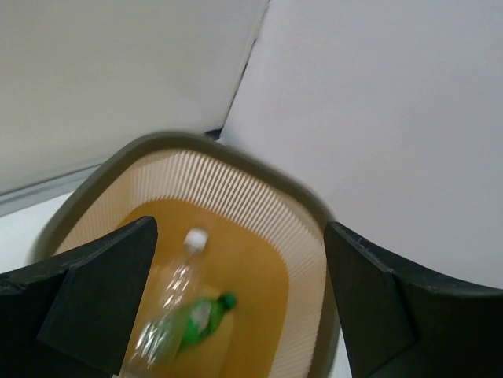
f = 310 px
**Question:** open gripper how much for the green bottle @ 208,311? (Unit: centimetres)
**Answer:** 4.6

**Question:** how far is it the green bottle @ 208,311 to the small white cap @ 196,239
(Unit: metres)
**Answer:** 0.117

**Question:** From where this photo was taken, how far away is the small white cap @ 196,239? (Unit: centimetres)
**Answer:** 44.7

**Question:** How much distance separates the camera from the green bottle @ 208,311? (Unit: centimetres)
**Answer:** 47.2

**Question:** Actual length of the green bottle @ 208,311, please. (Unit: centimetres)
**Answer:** 10.1

